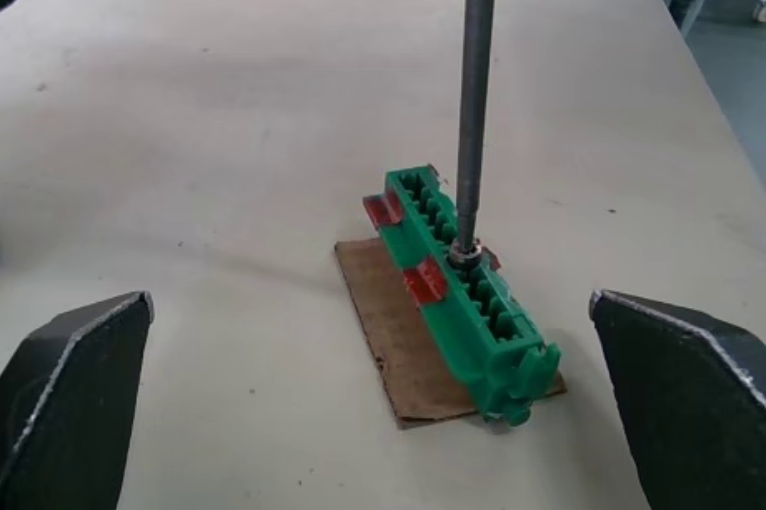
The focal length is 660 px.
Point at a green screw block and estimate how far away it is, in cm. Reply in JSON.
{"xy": [495, 350], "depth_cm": 8.8}
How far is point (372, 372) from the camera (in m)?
0.103
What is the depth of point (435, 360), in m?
0.102
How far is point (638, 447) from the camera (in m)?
0.079
